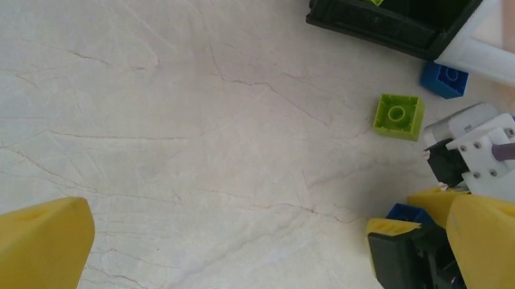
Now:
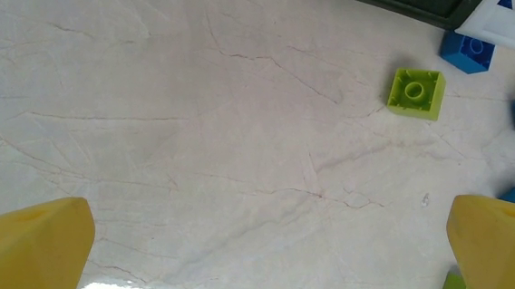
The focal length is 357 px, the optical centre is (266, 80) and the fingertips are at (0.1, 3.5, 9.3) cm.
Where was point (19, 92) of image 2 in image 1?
[41, 113]
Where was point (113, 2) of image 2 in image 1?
[127, 32]
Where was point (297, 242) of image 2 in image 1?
[291, 254]
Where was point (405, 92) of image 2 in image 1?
[388, 115]
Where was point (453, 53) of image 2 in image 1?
[432, 80]
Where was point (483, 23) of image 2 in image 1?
[459, 54]
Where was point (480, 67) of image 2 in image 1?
[456, 93]
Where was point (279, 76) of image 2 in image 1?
[275, 100]
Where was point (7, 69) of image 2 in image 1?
[31, 92]
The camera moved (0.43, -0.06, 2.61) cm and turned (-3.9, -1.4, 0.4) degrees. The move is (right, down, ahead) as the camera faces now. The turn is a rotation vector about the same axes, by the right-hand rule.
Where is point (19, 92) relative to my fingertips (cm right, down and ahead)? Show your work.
In image 1: (41, 113)
Lens distortion: small
Corrected for the turn = (41, 113) rotated by (3.9, 1.4, -0.4) degrees = (54, 90)
Parallax in x = 54 - 19 = 35 px
Pixels from centre = 54 - 266 = -212 px
Depth = (focal length * move right - pixels from centre * move ahead) / parallax = (357 * 0.43 - (-212) * 2.61) / 35 = (153.51 - (-553.32)) / 35 = 706.83 / 35 = 20.2 cm
Right of the camera: about -14.2 cm
Down from the camera: about 0.7 cm
Offset = (right, down, depth) - fingertips = (-14.2, 0.7, 20.2) - (0.1, 3.5, 9.3) = (-14.3, -2.8, 10.9) cm
Between the fingers? no
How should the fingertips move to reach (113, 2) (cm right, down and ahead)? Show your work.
In image 1: (127, 32)
Lens distortion: small
Corrected for the turn = (127, 32) rotated by (3.9, 1.4, -0.4) degrees = (135, 9)
Parallax in x = 135 - 113 = 22 px
Pixels from centre = 135 - 266 = -131 px
Depth = (focal length * move right - pixels from centre * move ahead) / parallax = (357 * 0.43 - (-131) * 2.61) / 22 = (153.51 - (-341.91)) / 22 = 495.42 / 22 = 22.5 cm
Right of the camera = (x - centre x) * depth / focal length = (113 - 266) * 22.5 / 357 = -9.6 cm
Down from the camera = (y - centre y) * depth / focal length = (2 - 80) * 22.5 / 357 = -4.9 cm
Offset = (right, down, depth) - fingertips = (-9.6, -4.9, 22.5) - (0.1, 3.5, 9.3) = (-9.7, -8.4, 13.2) cm
Between the fingers? no
